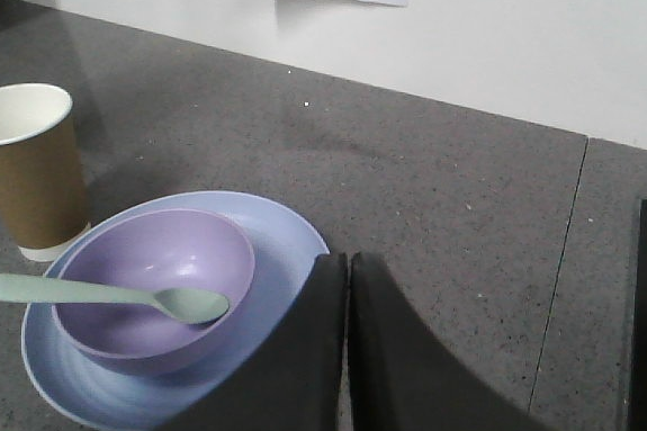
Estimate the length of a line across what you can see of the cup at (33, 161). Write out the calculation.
Real span ≈ 14.6 cm
Edges: (24, 84), (46, 262)
Apparent span = √((46 − 24)² + (262 − 84)²) = 179 px
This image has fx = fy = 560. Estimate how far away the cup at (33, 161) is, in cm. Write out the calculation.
Distance from the camera = focal length × real span / apparent span = 560 × 14.6 / 179 = 45.7 cm
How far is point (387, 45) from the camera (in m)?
0.69
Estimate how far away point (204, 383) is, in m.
0.37
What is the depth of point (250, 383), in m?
0.07
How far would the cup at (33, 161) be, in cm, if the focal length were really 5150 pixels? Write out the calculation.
Distance from the camera = focal length × real span / apparent span = 5150 × 14.6 / 179 = 420.1 cm
